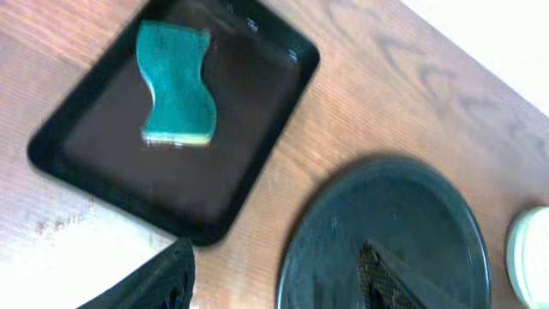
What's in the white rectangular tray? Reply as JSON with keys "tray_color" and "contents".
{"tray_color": "black, not white", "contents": "a teal sponge-like object"}

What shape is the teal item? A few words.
Like an hourglass, narrower in the middle

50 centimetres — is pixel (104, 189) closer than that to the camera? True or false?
True.

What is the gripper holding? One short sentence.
The gripper isn't holding anything.

